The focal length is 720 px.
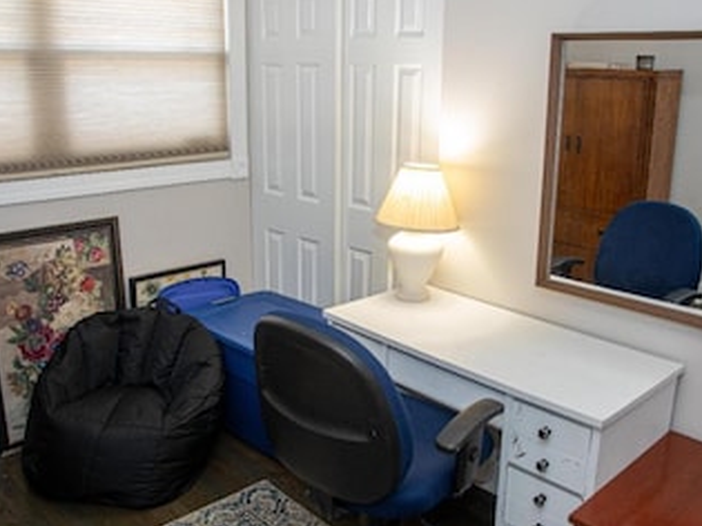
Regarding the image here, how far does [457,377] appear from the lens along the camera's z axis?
7.20 feet

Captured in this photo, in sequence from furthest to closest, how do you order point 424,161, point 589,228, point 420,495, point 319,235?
point 319,235
point 424,161
point 589,228
point 420,495

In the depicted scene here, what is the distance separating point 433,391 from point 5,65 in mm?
2021

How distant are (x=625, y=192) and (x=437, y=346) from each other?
758 mm

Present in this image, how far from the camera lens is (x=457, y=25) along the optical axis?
256 centimetres

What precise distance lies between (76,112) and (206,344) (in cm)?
111

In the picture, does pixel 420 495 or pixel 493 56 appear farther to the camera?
pixel 493 56

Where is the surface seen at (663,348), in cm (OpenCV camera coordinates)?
(97, 27, 220)

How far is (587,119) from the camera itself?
2.26 meters

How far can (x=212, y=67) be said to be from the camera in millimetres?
3366

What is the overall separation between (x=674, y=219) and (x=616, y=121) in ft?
1.15

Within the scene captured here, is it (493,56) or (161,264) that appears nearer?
(493,56)

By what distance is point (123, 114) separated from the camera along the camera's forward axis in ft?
10.2

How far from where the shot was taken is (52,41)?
286cm

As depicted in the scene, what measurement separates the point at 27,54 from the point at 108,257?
882 millimetres

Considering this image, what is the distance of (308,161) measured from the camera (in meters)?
3.28

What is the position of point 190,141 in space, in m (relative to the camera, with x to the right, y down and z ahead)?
(-0.75, -0.57, 3.36)

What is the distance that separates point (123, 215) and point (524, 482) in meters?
2.06

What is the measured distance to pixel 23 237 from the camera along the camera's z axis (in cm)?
289

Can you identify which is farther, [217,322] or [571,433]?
[217,322]

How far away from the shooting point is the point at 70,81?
2944 mm

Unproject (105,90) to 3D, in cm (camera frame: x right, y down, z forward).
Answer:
(-103, -73, 305)

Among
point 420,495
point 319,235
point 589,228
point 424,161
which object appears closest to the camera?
point 420,495
